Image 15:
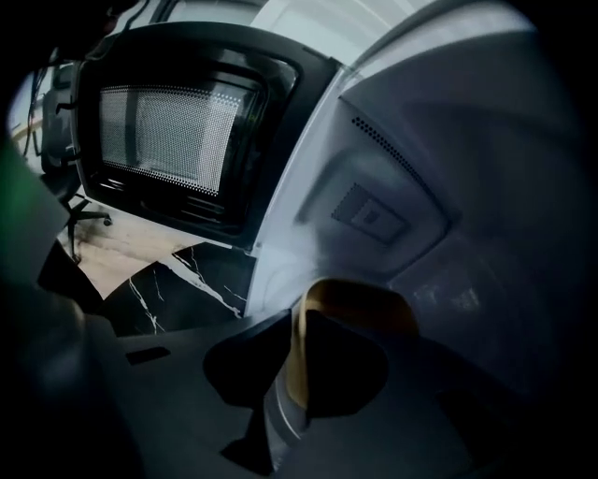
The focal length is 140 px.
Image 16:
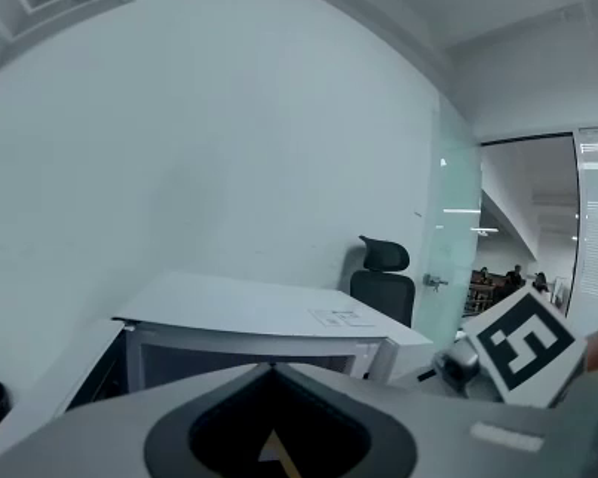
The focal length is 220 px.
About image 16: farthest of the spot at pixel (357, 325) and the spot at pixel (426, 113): spot at pixel (426, 113)
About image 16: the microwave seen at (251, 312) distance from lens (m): 0.30
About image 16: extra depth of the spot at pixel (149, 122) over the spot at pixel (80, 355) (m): 0.54
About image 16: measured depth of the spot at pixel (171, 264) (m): 0.73
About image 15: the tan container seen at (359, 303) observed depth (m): 0.16
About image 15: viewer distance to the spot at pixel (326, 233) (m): 0.18
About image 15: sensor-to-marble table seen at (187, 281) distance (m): 0.15
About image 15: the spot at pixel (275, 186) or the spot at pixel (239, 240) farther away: spot at pixel (239, 240)
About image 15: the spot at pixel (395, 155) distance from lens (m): 0.11
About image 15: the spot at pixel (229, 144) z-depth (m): 0.12
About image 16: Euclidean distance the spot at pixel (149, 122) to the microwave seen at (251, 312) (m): 0.78
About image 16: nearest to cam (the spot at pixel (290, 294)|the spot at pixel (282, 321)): spot at pixel (282, 321)
